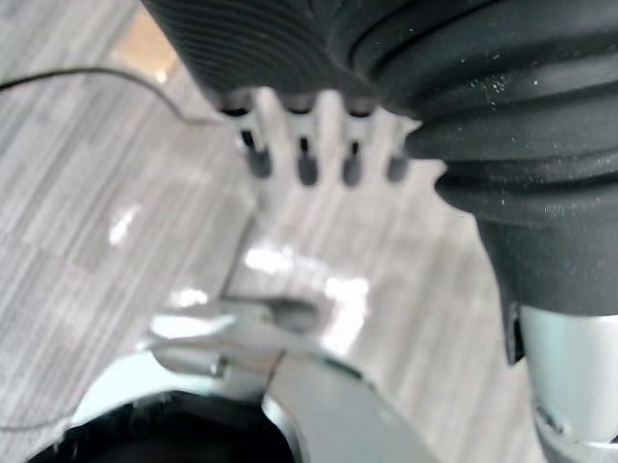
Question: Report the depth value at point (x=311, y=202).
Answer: I'd estimate 59.8 cm.

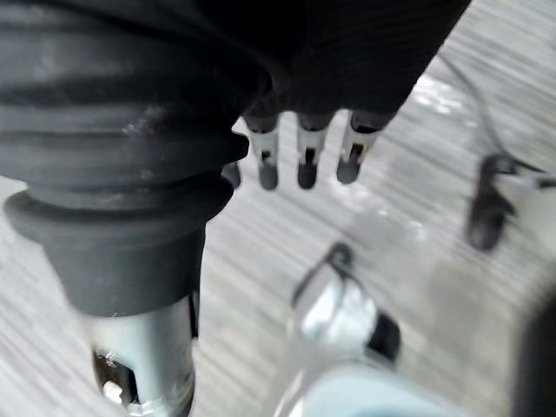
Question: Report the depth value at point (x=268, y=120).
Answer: I'd estimate 12.4 cm.

